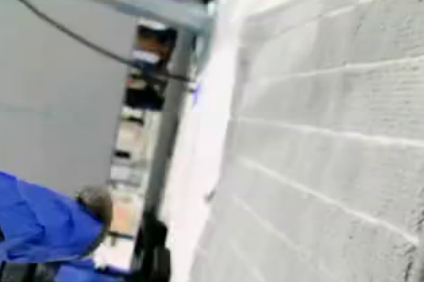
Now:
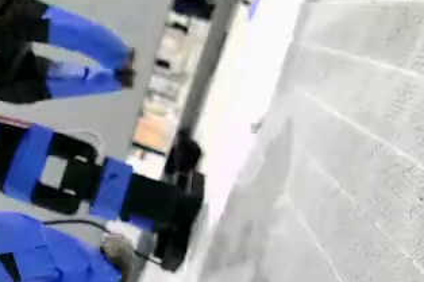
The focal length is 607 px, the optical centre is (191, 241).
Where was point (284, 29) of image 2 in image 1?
[221, 107]
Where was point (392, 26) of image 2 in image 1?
[308, 94]
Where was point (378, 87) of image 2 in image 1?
[304, 147]
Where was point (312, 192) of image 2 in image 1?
[263, 249]
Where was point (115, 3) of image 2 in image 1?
[65, 102]
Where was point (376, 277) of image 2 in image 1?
out of view
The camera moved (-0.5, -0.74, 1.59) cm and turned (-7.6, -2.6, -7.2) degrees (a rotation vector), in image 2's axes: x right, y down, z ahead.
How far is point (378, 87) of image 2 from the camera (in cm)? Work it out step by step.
Match in image 1: (304, 147)
Lens distortion: small
Without the rotation = (304, 147) rotated by (7.6, 2.6, 7.2) degrees = (353, 79)
Disparity in x = 353 - 378 = -25 px
Pixels from centre = 353 - 191 = 162 px
Depth = (focal length * move right - pixels from centre * move ahead) / disparity = (607 * (-0.5) - 162 * 1.59) / (-25) = (-303.5 - 257.58) / (-25) = -561.08 / (-25) = 22.4 cm
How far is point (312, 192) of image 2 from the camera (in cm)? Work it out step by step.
Match in image 1: (263, 249)
Lens distortion: small
Without the rotation = (263, 249) rotated by (7.6, 2.6, 7.2) degrees = (295, 179)
Disparity in x = 295 - 312 = -17 px
Pixels from centre = 295 - 191 = 104 px
Depth = (focal length * move right - pixels from centre * move ahead) / disparity = (607 * (-0.5) - 104 * 1.59) / (-17) = (-303.5 - 165.36) / (-17) = -468.86 / (-17) = 27.6 cm
